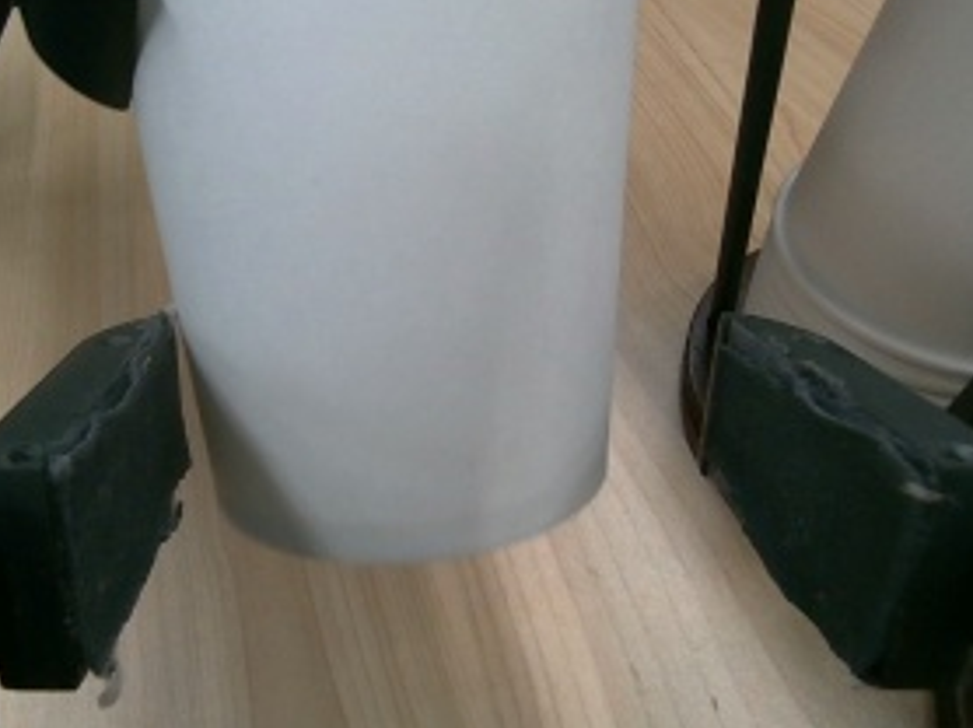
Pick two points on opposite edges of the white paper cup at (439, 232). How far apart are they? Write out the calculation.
Physical size ≈ 6.1 cm
Edge pixels: (162, 232), (621, 232)
Apparent size = 621 - 162 = 459 px
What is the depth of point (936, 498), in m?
0.063
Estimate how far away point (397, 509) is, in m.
0.103
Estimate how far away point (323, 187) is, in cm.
8.7
